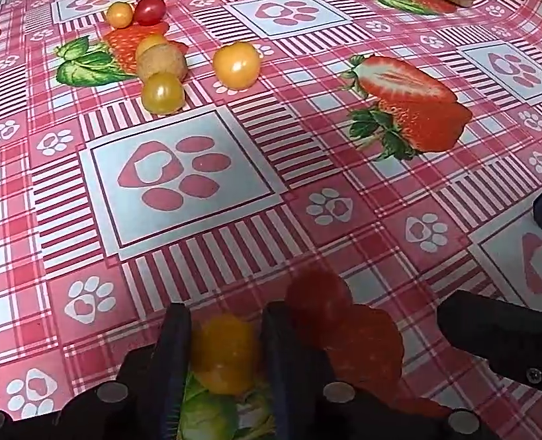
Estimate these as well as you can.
Input: More than 400 mm between the camera and the red checked tablecloth at (289, 167)? Reply YES or NO.
Output: NO
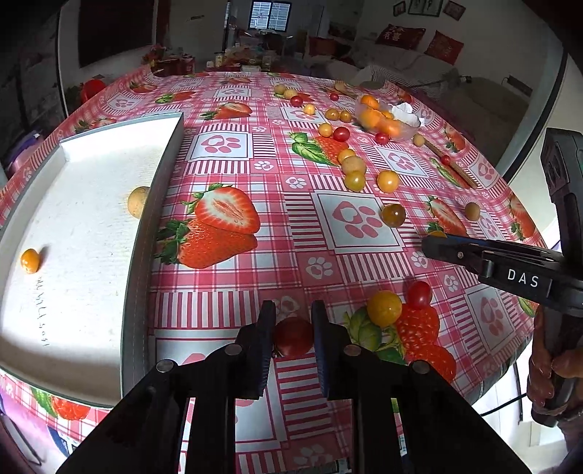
Input: More than 330 mm between the camera and the tan round fruit at (137, 202)? Reply YES or NO.
Output: NO
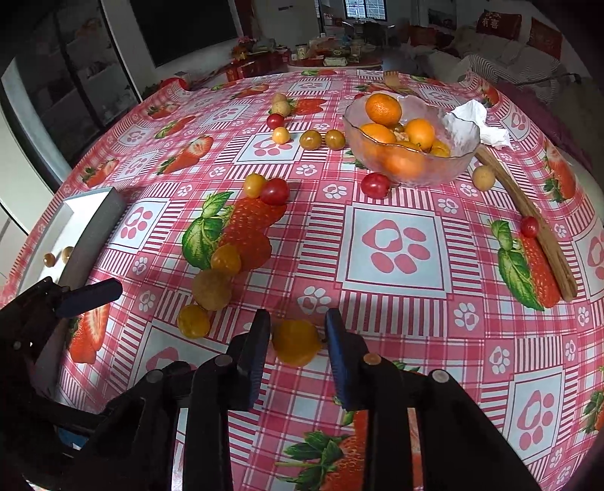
Input: More than 400 mm between the camera and the pink checked tablecloth at (396, 212)? Reply YES or NO.
Output: NO
